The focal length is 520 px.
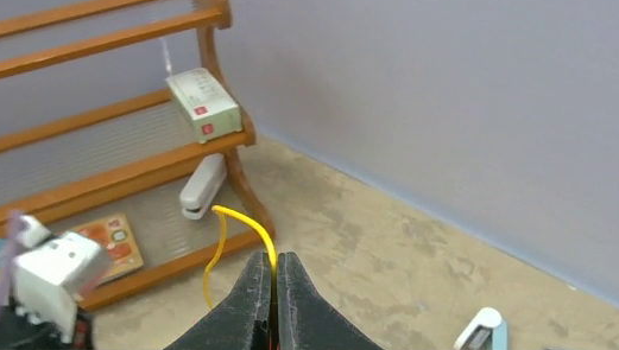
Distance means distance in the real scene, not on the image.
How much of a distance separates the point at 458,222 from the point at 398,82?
213 millimetres

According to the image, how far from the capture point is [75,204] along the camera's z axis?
0.71 m

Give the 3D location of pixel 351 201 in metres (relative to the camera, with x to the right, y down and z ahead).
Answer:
(0.059, 0.039, 0.754)

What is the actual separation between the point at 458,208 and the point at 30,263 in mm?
531

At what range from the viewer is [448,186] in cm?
69.5

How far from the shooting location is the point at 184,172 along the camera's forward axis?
2.496ft

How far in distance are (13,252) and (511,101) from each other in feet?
1.64

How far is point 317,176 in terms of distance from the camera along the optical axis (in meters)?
0.79

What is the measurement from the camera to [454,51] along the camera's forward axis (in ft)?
1.92

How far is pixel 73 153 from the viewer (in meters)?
0.61

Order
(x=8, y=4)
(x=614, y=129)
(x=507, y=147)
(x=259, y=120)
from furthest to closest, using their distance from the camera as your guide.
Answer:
(x=259, y=120) > (x=8, y=4) > (x=507, y=147) > (x=614, y=129)

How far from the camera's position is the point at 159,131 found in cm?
63.9

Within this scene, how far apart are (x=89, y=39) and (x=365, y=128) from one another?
374 mm

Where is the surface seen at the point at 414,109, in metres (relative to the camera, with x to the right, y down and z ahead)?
(0.129, -0.080, 0.660)

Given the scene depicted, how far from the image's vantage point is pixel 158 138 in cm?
63.0

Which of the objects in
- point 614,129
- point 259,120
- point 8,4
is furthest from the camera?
point 259,120

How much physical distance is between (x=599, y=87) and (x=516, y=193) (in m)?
0.17

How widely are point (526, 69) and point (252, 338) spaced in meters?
0.53

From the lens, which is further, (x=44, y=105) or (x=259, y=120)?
(x=259, y=120)

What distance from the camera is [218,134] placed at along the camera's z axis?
597mm

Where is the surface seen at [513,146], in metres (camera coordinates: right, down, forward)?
(0.231, -0.031, 0.603)

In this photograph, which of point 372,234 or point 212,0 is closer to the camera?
point 212,0
